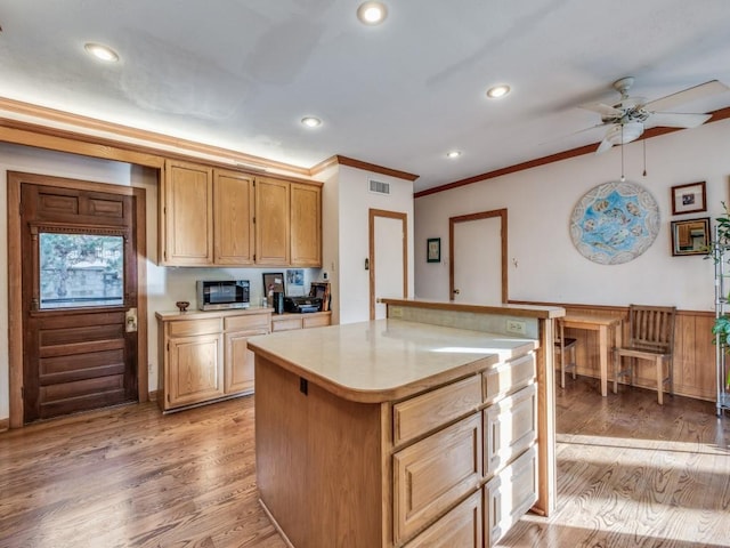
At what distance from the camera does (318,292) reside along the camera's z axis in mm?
4277

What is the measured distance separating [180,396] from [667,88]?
4974 millimetres

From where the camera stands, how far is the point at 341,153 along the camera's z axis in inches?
158

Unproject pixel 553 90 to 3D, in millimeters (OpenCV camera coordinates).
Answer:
(1502, -1457, 2666)

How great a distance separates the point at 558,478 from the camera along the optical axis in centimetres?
212

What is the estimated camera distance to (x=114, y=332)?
3330 millimetres

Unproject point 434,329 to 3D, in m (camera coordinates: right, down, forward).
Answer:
(0.43, 0.35, 2.11)

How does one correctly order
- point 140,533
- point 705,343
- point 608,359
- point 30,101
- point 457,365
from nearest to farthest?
point 457,365, point 140,533, point 30,101, point 705,343, point 608,359

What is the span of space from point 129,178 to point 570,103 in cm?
423

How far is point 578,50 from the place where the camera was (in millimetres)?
2180

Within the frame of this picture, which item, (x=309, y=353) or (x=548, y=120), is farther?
(x=548, y=120)

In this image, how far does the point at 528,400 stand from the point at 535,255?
3256 mm

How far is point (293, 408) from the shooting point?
4.87 feet

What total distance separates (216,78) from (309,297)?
244cm

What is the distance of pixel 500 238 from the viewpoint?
4.86 meters

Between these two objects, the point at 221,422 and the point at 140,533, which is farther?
the point at 221,422

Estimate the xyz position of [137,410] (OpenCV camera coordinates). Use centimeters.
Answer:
(-221, 133, 326)

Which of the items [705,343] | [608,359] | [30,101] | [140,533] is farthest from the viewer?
[608,359]

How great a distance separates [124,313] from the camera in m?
3.38

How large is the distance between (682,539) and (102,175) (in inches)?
195

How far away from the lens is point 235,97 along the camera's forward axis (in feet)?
8.86

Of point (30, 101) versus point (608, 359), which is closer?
point (30, 101)

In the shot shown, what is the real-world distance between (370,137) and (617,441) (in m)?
3.44
